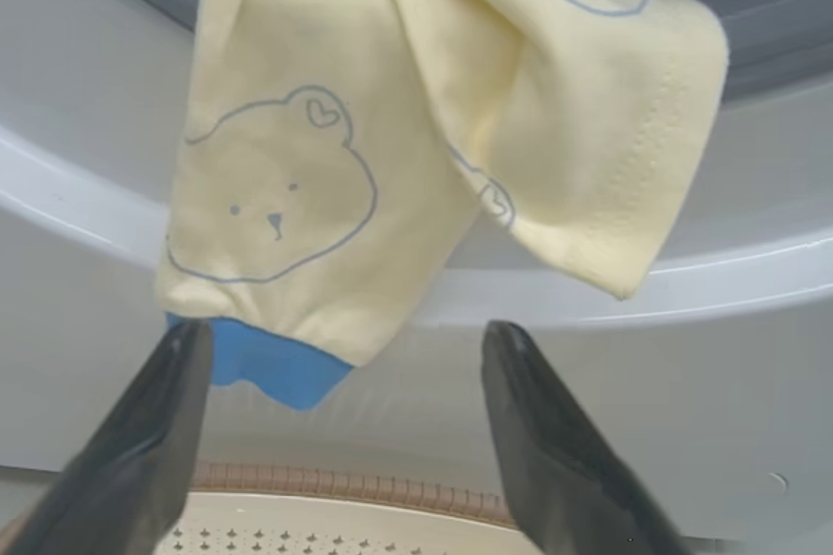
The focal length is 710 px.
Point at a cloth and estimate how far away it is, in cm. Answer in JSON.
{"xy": [458, 72], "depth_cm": 15.5}
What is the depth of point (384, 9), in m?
0.155
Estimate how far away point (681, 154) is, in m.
0.164
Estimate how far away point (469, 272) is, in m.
0.237
